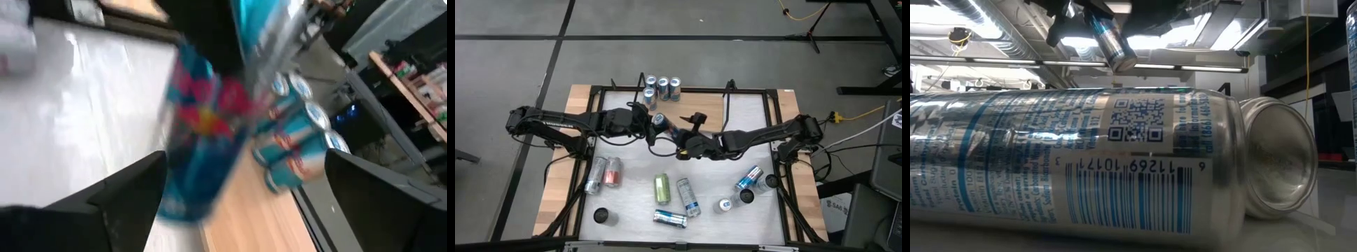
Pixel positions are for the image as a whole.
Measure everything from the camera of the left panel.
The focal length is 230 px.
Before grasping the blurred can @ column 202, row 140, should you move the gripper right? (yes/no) no
